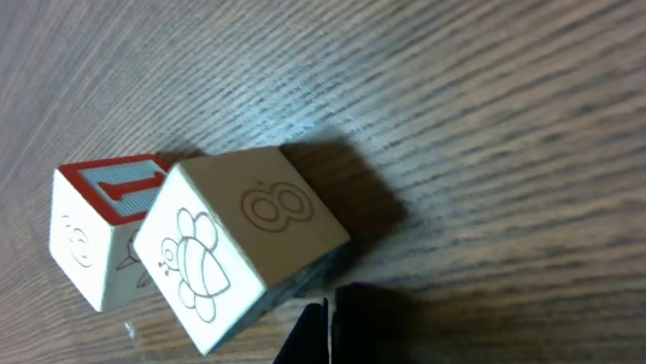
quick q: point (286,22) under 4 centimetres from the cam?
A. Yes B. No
B
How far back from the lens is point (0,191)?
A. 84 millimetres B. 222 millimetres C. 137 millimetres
B
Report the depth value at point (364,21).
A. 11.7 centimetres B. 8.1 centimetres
B
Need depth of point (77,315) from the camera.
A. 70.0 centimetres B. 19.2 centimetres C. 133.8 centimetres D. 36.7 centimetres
B
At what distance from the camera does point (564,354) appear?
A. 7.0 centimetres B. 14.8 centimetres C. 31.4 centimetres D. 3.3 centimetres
A
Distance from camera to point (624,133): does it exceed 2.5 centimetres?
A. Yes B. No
A
